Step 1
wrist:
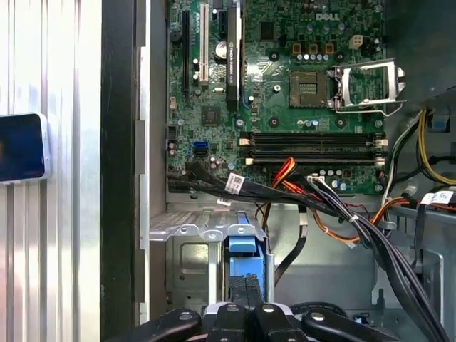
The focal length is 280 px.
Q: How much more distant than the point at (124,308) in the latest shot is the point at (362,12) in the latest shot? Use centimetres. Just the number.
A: 15.8
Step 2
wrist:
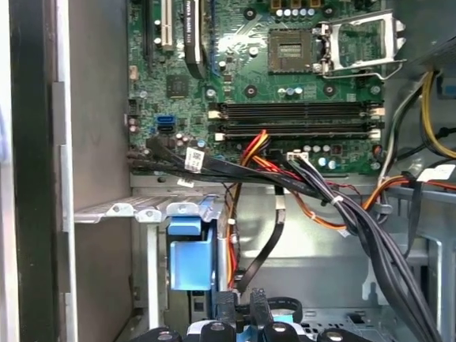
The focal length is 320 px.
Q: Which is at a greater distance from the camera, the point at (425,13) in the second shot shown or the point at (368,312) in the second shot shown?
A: point at (368,312) in the second shot shown
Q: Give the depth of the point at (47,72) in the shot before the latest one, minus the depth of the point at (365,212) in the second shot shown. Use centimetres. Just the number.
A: 9.2
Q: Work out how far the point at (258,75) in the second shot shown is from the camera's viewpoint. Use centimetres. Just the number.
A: 30.4
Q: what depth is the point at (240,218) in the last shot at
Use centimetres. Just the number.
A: 32.4
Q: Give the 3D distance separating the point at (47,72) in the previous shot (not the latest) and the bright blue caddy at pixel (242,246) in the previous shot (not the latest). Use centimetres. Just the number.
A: 32.2
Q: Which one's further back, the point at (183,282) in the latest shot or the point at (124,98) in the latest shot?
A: point at (124,98) in the latest shot
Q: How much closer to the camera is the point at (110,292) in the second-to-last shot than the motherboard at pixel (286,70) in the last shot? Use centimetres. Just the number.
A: 14.1
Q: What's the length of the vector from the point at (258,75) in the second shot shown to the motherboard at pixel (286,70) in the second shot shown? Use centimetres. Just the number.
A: 2.7
